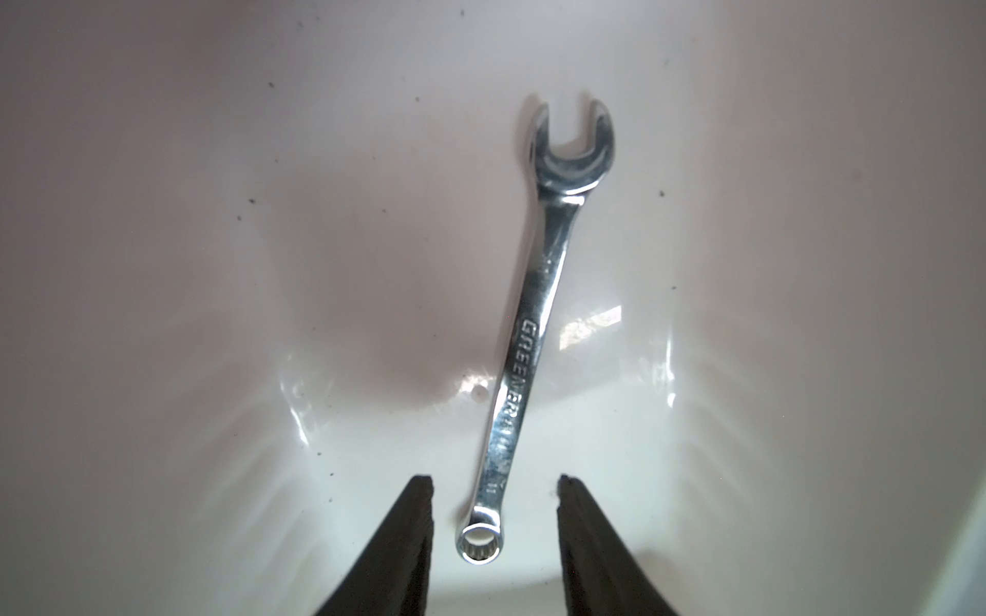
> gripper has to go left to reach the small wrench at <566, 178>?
No
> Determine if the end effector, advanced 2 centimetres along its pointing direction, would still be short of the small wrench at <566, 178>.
Yes
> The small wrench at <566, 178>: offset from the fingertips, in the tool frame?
1.9 centimetres right, 7.5 centimetres up, 3.2 centimetres forward
